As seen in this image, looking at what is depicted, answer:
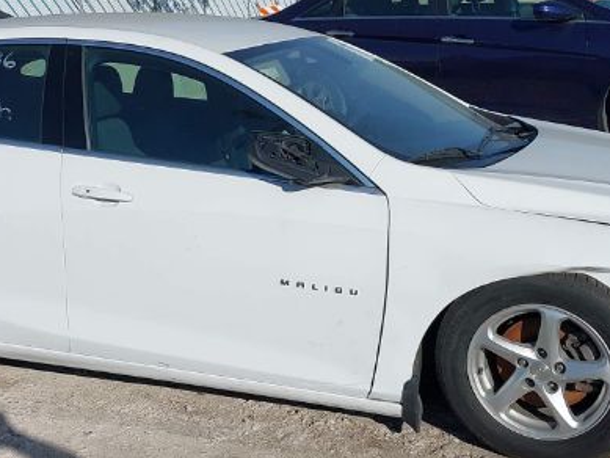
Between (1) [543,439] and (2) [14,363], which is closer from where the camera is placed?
(1) [543,439]

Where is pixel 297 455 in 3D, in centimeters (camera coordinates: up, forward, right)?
(-84, 403, -3)

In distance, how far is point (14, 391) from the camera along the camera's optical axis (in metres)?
4.60

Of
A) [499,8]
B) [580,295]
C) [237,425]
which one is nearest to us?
[580,295]

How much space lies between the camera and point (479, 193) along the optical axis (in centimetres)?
377

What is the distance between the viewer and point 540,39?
331 inches

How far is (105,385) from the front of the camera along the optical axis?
4.63 meters

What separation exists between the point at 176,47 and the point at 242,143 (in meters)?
0.51

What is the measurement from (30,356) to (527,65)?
5254 mm

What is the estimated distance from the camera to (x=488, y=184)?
150 inches

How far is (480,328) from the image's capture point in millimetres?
3751

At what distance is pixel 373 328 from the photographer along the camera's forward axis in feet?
12.5

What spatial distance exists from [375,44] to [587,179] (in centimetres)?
509

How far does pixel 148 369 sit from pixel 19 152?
983mm

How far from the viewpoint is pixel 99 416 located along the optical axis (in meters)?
4.34

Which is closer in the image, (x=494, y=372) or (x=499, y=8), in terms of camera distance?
(x=494, y=372)

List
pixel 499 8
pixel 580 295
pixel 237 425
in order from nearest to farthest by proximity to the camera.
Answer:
pixel 580 295, pixel 237 425, pixel 499 8

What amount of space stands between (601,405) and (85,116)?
2.17 meters

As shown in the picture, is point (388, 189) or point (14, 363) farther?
point (14, 363)

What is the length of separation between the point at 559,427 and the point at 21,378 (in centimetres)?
233

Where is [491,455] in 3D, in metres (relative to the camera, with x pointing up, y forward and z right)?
(-0.83, 3.99, 0.68)

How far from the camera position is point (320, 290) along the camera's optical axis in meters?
3.81

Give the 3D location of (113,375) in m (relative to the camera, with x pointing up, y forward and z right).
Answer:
(-0.64, 4.70, -0.84)
